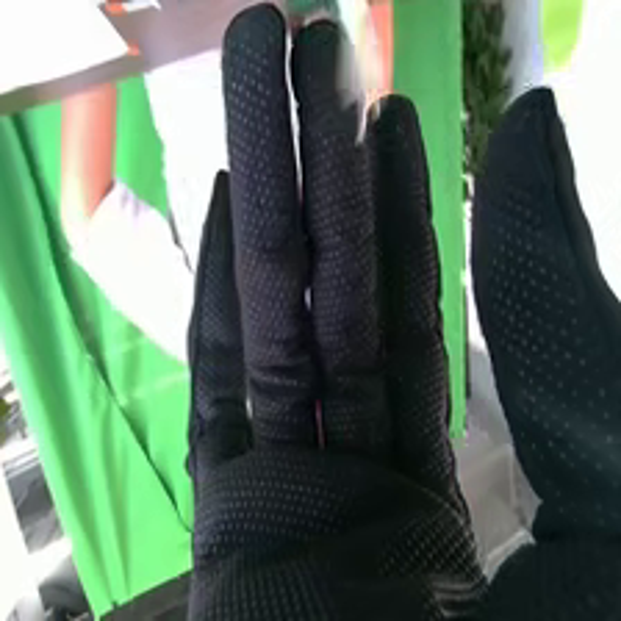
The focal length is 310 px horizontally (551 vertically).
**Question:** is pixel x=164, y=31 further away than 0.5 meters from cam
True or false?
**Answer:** false

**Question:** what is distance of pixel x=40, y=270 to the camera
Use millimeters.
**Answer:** approximately 1219 millimeters

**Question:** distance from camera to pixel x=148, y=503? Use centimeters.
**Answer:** approximately 145.9 centimeters

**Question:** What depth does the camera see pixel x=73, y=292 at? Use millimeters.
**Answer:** approximately 1261 millimeters

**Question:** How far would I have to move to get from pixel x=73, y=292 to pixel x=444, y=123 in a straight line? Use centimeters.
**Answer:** approximately 156.3 centimeters

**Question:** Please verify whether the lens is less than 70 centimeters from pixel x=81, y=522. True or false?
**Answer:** false

